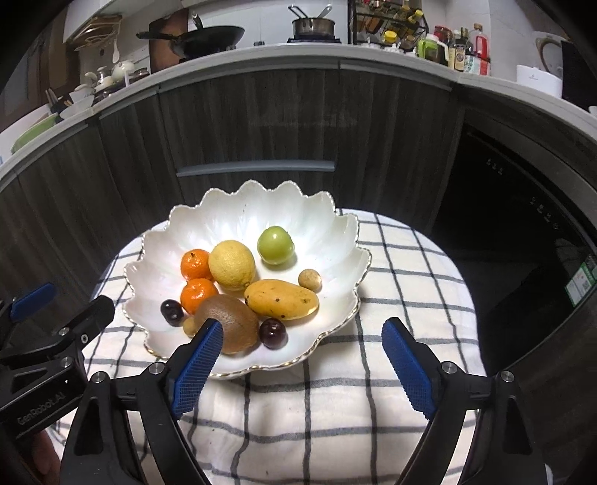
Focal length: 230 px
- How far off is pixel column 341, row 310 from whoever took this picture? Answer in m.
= 0.209
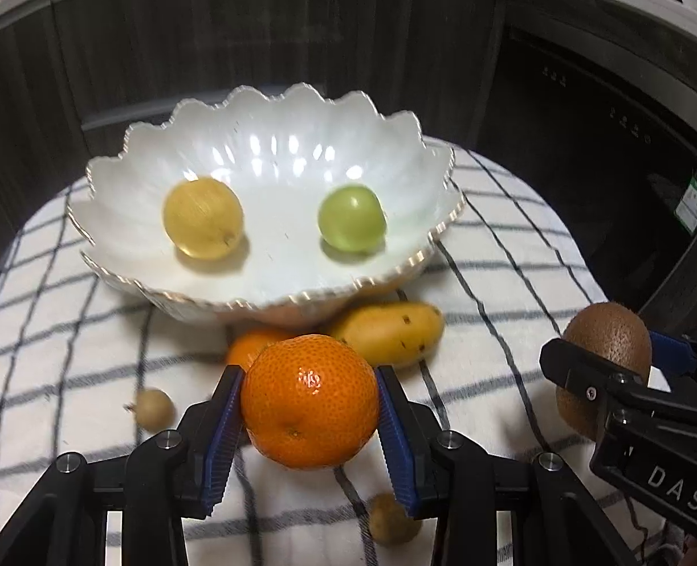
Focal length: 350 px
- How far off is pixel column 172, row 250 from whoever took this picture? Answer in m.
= 0.246
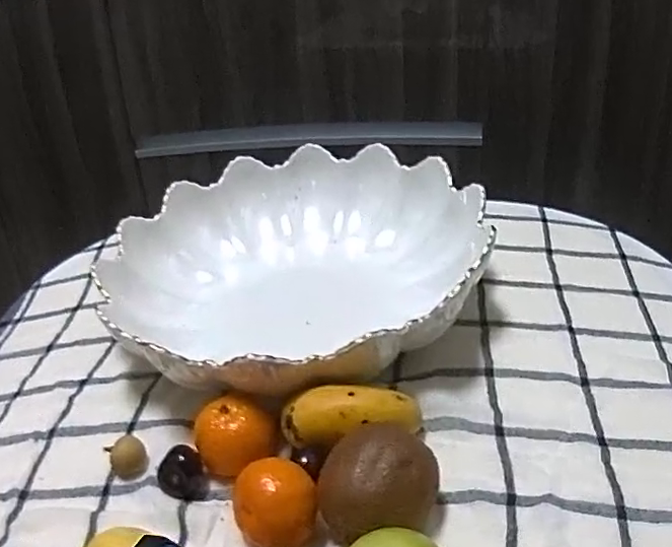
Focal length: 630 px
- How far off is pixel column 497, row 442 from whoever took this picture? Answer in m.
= 0.343
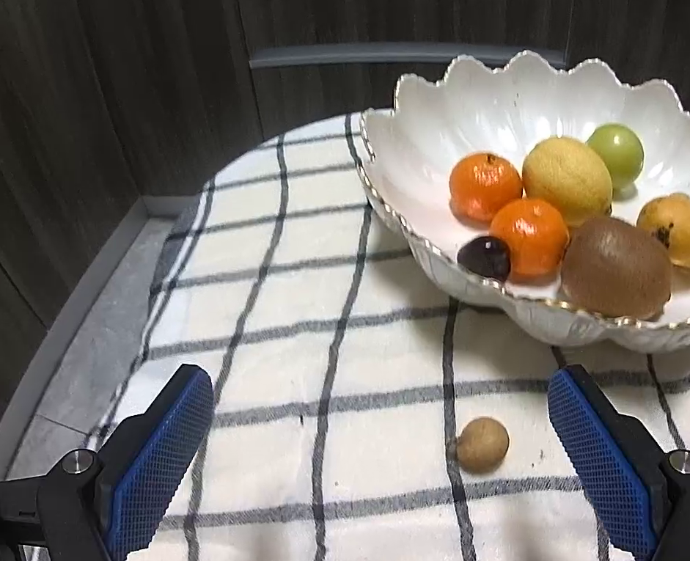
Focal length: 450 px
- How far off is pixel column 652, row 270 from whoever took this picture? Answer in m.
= 0.185
